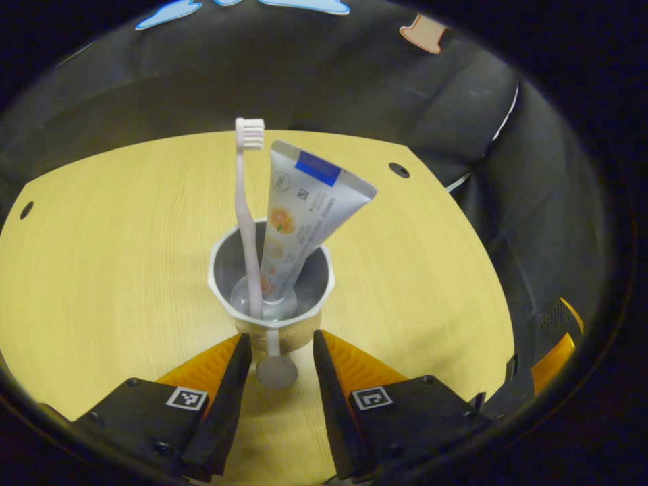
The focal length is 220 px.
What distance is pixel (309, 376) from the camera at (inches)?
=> Its depth is about 7.8 in.
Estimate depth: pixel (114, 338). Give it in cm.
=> Roughly 13.9 cm from the viewpoint.
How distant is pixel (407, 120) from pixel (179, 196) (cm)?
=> Somewhere around 56.1 cm.
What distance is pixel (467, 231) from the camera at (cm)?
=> It's about 44.2 cm away.
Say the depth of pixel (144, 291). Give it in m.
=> Its depth is about 0.187 m.
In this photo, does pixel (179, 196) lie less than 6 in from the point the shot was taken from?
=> no
